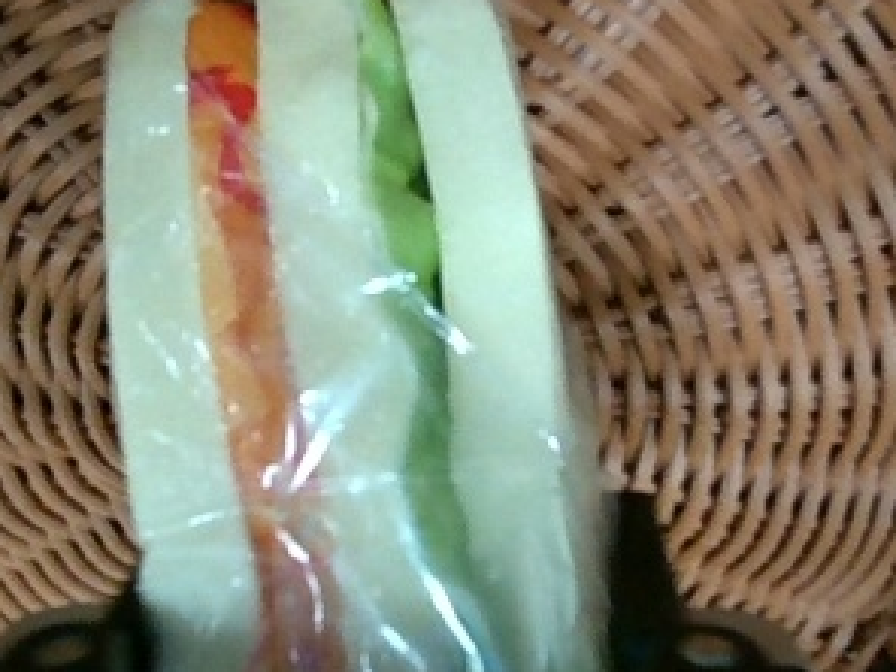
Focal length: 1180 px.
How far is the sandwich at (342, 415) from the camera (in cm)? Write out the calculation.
Actual size: about 4.8 cm
Edge pixels: (121, 435), (570, 395)
Size in the image = sqrt((570 - 121)^2 + (435 - 395)^2) = 451 px
Depth = focal length * actual size / size in the image = 1180 * 4.8 / 451 = 12.6 cm
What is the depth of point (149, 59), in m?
0.141
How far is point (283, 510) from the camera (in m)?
0.119
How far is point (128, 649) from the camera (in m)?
0.118
